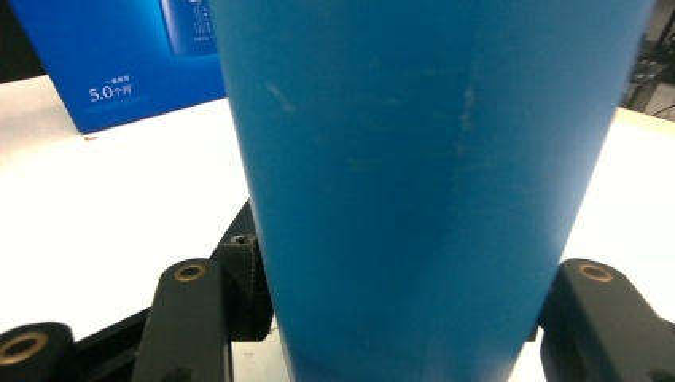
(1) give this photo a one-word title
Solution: blue
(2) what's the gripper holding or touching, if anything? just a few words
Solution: smooth blue tapered thing between its fingers, contact unclear
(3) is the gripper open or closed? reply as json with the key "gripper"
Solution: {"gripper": "open"}
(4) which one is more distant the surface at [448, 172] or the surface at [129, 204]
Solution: When the surface at [448, 172] and the surface at [129, 204] are compared by camera distance, the farther is the surface at [129, 204].
